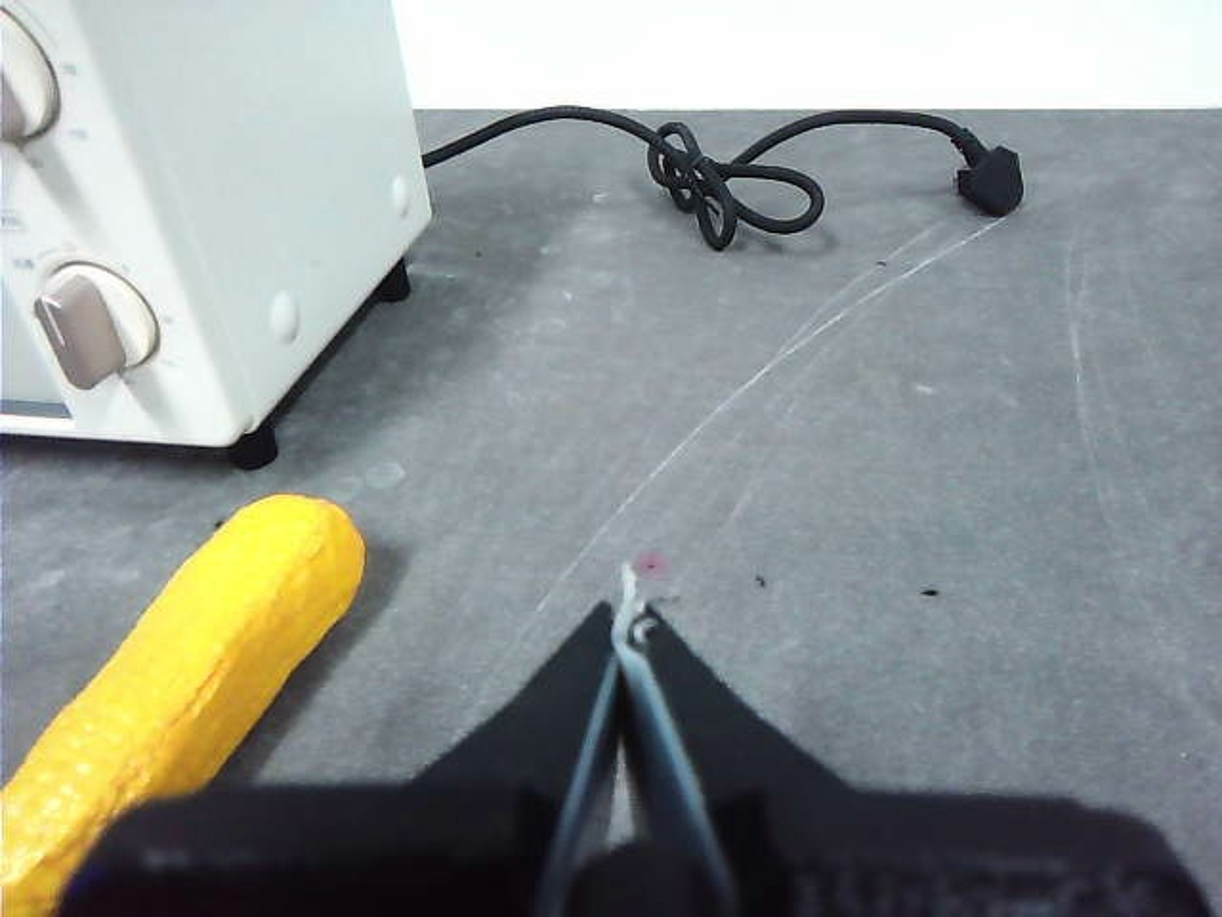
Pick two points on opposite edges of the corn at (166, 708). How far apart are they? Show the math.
Real size ~ 3.9 cm
Opposite edges: (109, 661), (228, 759)
Size in the image = sqrt((228 - 109)**2 + (759 - 661)**2) = 154 px
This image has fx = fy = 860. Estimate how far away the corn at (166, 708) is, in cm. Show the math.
Distance from the camera = focal length * real size / size in the image = 860 * 3.9 / 154 = 21.8 cm
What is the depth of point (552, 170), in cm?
59.9
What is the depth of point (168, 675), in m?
0.216
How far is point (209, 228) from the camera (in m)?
0.275
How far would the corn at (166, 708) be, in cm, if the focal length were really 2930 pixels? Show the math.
Distance from the camera = focal length * real size / size in the image = 2930 * 3.9 / 154 = 74.2 cm
